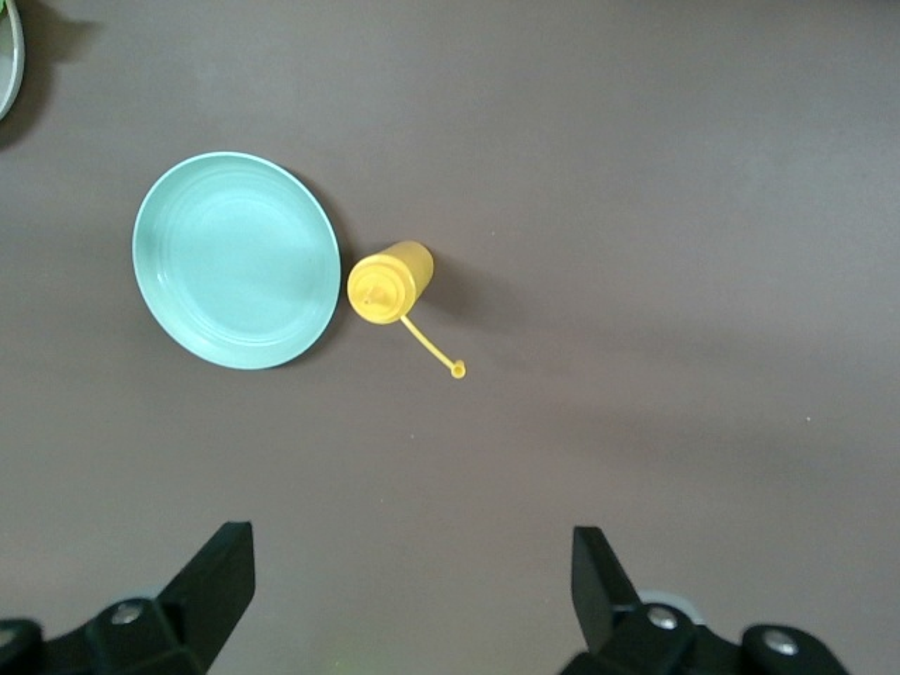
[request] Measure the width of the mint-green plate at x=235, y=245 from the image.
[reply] 19.9cm
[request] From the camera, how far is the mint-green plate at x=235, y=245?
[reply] 51.3cm
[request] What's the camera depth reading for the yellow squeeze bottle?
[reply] 36.3cm
